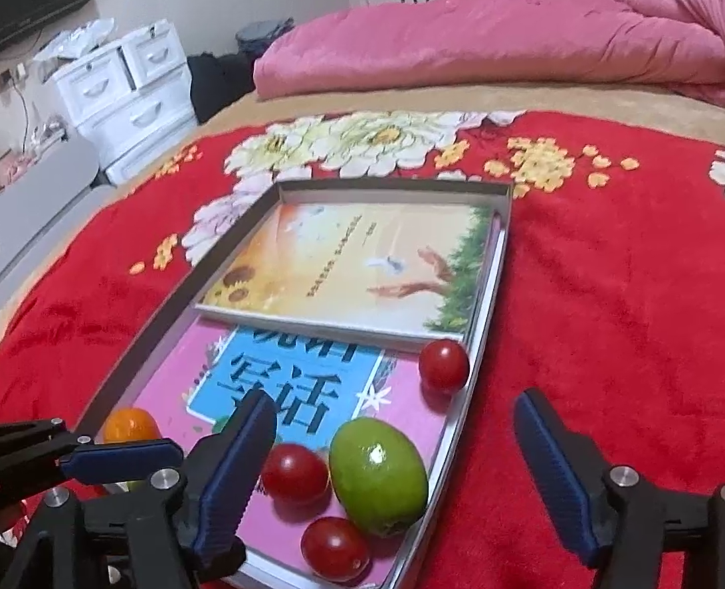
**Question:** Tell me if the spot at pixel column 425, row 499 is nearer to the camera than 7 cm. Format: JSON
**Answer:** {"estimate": false}

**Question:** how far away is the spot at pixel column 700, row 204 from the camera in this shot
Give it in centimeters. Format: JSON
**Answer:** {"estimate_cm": 23.3}

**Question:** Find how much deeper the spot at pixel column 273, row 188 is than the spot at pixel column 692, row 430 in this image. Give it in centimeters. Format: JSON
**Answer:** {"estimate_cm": 23.5}

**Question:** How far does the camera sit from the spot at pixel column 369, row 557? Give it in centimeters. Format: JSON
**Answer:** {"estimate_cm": 14.5}

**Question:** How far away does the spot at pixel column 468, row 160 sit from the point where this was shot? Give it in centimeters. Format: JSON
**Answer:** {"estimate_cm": 36.4}

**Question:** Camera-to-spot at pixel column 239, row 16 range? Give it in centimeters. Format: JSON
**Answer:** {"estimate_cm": 192.3}

